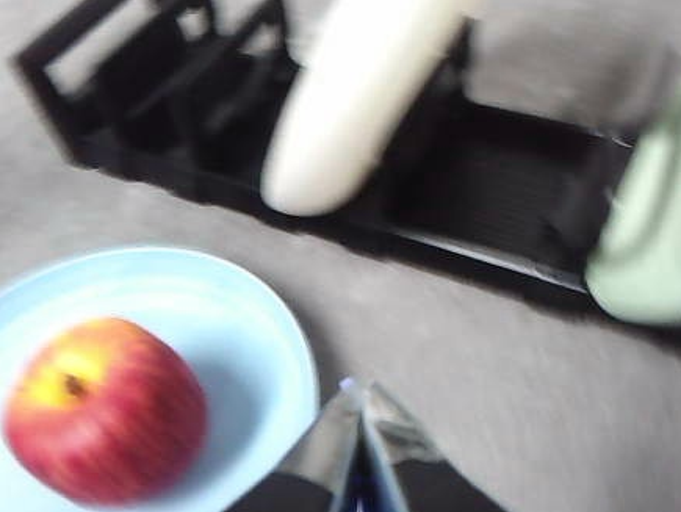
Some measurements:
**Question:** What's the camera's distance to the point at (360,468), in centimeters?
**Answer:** 11.0 cm

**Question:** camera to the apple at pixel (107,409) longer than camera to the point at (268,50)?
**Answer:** no

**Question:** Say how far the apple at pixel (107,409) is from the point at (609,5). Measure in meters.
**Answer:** 0.411 m

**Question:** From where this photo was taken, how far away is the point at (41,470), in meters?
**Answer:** 0.255 m

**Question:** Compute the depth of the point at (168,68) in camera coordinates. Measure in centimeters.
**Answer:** 43.9 cm

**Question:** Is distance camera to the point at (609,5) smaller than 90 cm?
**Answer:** yes

